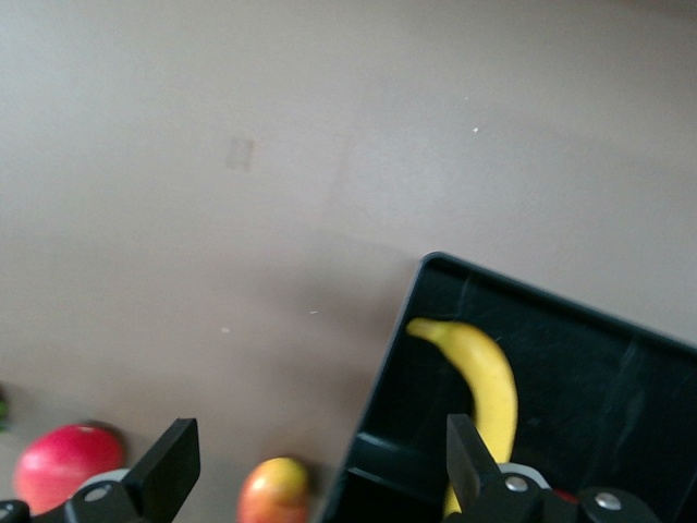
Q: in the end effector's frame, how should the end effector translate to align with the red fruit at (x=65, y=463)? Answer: 0.245 metres left, then 0.131 metres down.
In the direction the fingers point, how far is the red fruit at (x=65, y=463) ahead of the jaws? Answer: Around 0.197 metres.
